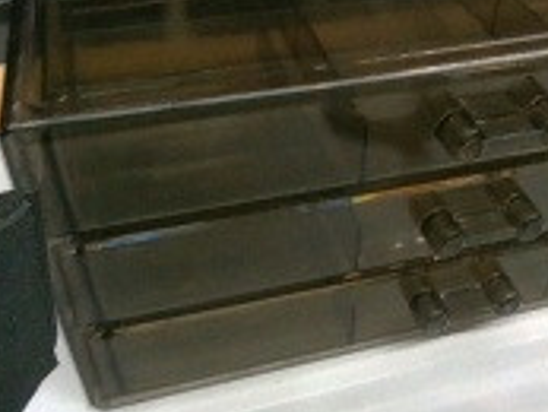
The point at (429,334) appears at a camera distance of 23.0 centimeters.
In this photo, of the point at (270,318) and the point at (7,267), the more distant one is the point at (270,318).
Of the point at (55,122) and the drawer knob near (464,220), the one sitting further away is the drawer knob near (464,220).
The estimated depth of the point at (308,366) from the camera is 22.4 centimeters.
